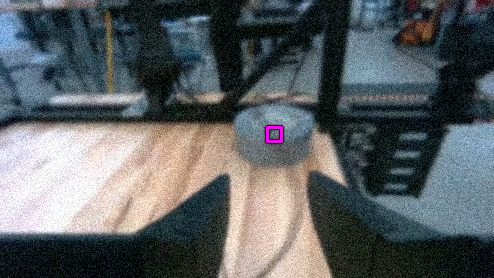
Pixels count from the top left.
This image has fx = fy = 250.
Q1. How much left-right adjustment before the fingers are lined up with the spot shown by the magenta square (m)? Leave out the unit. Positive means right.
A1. +0.03

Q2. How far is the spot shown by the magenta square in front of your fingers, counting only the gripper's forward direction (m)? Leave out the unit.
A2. 0.29

